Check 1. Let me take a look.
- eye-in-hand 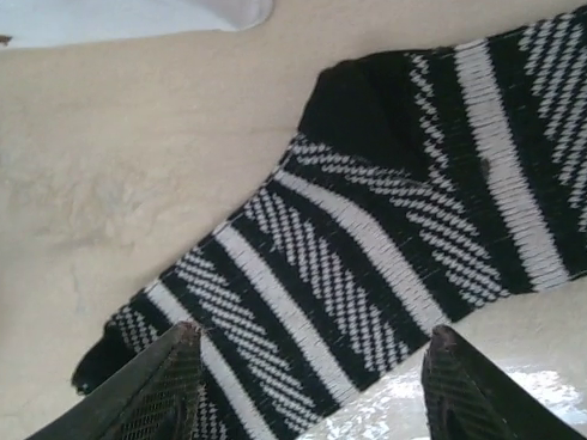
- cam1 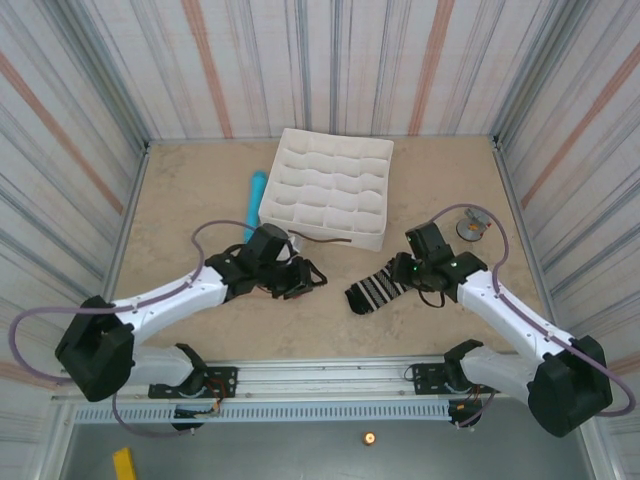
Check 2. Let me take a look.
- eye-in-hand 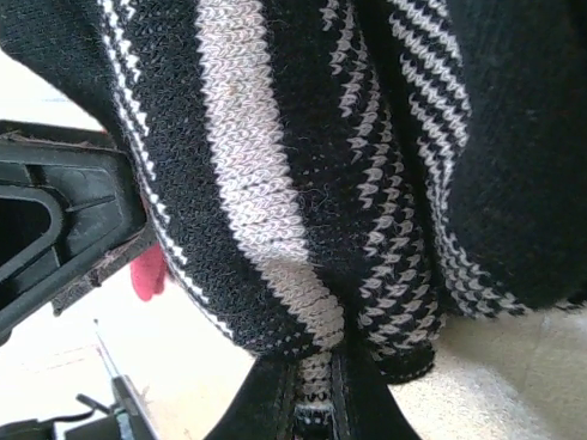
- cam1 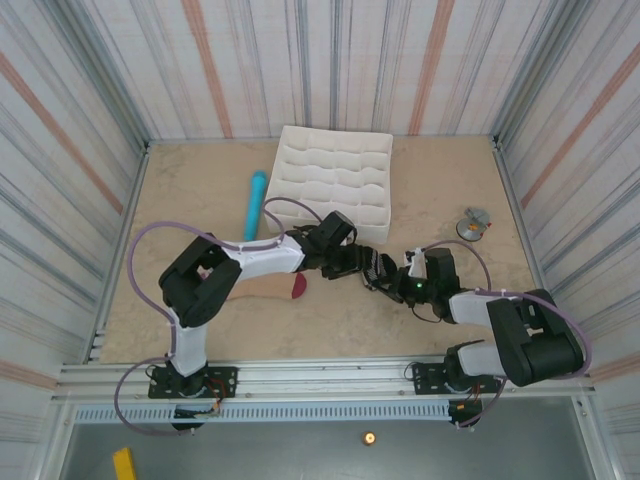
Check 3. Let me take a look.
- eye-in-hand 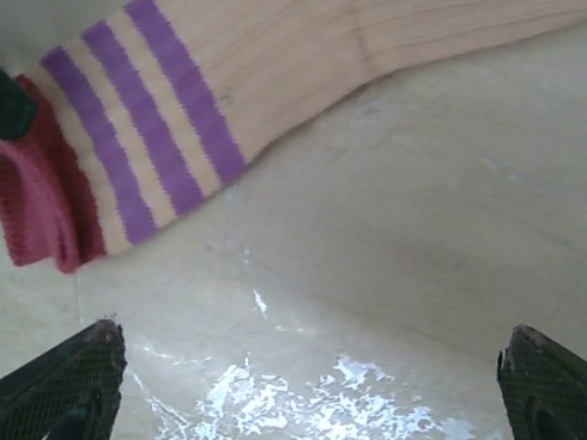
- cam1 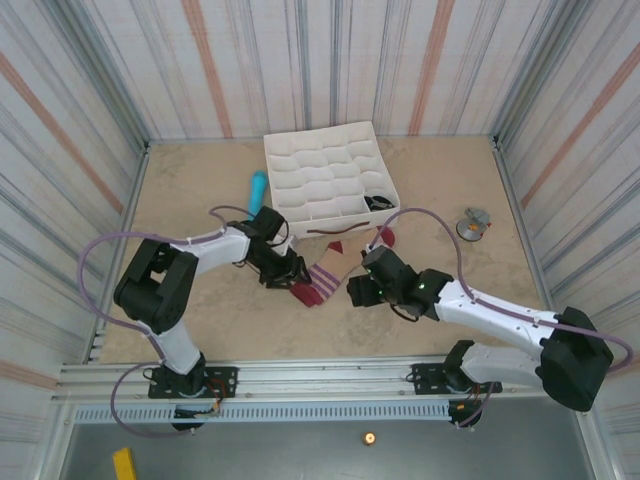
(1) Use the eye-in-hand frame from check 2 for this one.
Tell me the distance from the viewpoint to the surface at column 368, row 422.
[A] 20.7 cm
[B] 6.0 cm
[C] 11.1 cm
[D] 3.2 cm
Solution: [B] 6.0 cm
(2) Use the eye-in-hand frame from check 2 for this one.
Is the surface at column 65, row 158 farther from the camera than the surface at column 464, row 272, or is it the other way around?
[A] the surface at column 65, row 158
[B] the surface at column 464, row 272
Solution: [A] the surface at column 65, row 158
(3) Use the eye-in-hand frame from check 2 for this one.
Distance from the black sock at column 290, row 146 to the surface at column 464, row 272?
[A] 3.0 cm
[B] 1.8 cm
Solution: [A] 3.0 cm
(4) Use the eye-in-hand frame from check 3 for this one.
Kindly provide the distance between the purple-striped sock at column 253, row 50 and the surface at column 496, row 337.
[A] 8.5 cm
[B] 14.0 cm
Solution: [B] 14.0 cm
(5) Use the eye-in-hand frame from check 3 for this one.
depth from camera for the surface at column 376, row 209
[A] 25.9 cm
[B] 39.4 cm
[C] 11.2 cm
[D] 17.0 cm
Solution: [D] 17.0 cm
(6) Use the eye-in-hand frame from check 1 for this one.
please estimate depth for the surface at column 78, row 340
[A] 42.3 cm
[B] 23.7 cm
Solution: [B] 23.7 cm
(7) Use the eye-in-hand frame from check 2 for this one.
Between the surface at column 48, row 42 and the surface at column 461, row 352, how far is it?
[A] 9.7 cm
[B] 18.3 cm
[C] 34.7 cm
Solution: [A] 9.7 cm
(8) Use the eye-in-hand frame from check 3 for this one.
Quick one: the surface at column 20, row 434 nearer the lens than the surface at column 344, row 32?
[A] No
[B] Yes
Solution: [B] Yes
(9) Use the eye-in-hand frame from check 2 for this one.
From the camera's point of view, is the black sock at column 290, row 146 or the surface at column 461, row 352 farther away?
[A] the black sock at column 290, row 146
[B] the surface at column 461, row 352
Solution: [B] the surface at column 461, row 352
